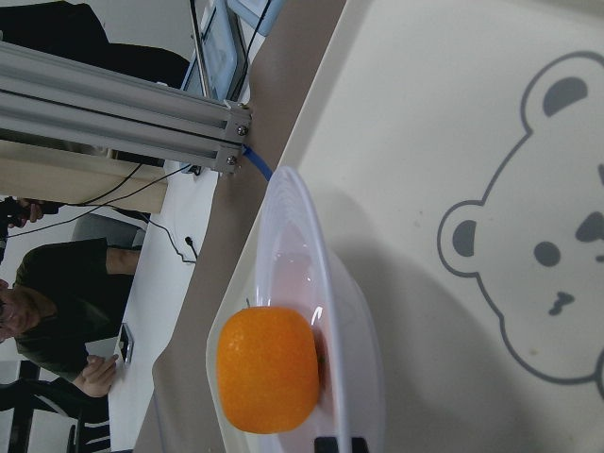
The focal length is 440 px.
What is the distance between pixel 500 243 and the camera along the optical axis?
0.19 m

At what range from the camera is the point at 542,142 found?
177 mm

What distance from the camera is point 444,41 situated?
0.745 feet

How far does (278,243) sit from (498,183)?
143mm

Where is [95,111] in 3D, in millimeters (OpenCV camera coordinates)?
(-183, -100, 385)

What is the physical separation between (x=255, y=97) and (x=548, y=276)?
0.34 m

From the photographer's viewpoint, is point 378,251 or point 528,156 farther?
point 378,251

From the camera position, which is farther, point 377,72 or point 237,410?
point 377,72

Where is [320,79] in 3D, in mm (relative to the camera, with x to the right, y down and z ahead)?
(13, -105, 315)

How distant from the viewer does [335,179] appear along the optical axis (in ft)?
0.98

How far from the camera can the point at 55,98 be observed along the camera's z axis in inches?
14.22

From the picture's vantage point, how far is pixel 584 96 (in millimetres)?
164

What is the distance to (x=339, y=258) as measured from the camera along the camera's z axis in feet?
0.92

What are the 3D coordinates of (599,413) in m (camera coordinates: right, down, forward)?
(0.102, 0.065, 0.148)

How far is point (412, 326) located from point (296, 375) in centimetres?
6.4

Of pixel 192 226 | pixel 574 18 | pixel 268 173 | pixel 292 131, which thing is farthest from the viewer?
pixel 192 226

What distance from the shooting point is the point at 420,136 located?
23.5 cm

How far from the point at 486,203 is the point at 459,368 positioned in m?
0.08

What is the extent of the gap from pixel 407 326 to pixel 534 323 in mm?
68

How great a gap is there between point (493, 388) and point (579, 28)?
0.15 metres

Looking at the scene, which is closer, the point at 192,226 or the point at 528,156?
the point at 528,156

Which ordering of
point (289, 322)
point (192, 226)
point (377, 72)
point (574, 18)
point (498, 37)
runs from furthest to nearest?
point (192, 226) → point (377, 72) → point (289, 322) → point (498, 37) → point (574, 18)

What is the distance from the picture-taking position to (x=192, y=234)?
77.5 cm
